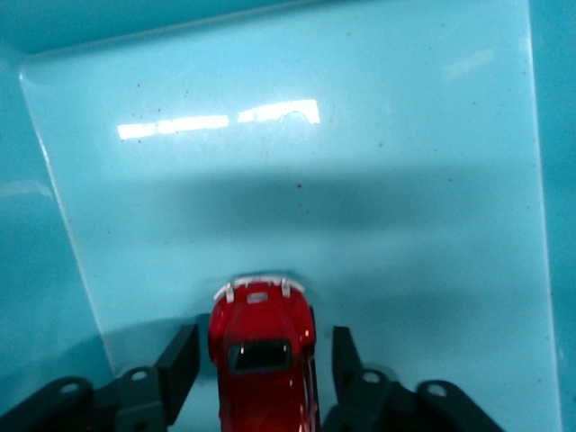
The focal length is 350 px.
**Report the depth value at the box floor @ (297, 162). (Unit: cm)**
about 15.5 centimetres

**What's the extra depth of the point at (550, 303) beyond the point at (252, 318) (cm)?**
about 3.6 centimetres

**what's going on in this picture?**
a red toy car sits between two black gripper fingers inside a shiny light blue bin.

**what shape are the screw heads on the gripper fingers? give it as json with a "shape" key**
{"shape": "round"}

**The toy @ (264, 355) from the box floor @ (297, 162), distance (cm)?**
about 8.1 centimetres

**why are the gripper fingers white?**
they're not, they're black

